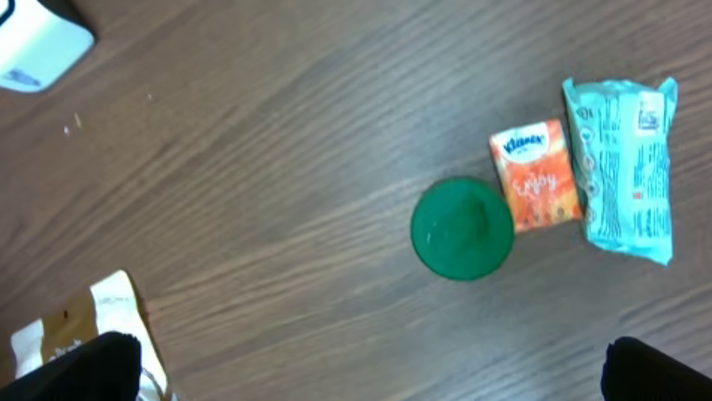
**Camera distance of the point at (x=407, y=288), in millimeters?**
The depth is 405 mm.

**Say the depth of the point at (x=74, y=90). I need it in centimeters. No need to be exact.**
Somewhere near 46 cm.

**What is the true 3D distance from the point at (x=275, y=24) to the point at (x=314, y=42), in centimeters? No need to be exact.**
approx 4 cm

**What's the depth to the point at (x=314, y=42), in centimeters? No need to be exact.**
Close to 40 cm.

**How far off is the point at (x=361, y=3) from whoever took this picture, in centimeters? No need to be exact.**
Approximately 39 cm.

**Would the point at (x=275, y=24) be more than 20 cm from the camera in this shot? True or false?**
True

